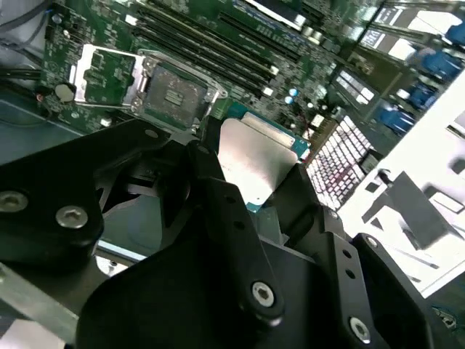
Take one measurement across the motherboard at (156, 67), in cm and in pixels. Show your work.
Real span ≈ 31.4 cm
Opposite edges: (43, 67), (335, 67)
Apparent span = 335 - 43 = 292 px
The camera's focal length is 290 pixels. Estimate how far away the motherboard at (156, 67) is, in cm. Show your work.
Depth = focal length × real span / apparent span = 290 × 31.4 / 292 = 31.2 cm
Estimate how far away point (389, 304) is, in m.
0.088
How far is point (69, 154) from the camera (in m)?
0.078
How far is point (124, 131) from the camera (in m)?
0.100
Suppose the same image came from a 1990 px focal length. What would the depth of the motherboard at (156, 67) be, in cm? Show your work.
Depth = focal length × real span / apparent span = 1990 × 31.4 / 292 = 214.0 cm
